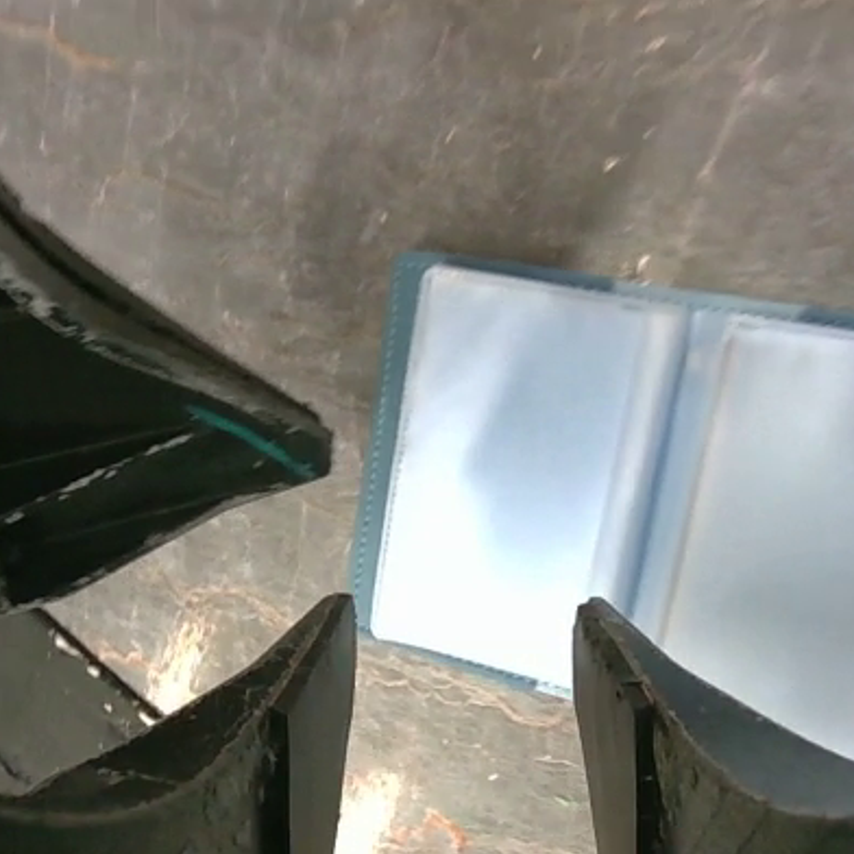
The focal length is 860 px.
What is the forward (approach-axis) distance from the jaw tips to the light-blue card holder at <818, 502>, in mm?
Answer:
35 millimeters ahead.
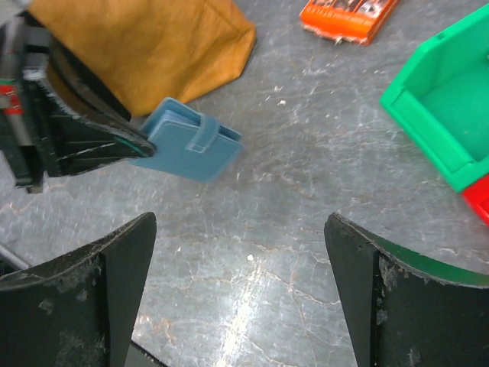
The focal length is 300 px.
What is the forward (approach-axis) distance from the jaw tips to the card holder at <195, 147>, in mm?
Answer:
139 millimeters ahead.
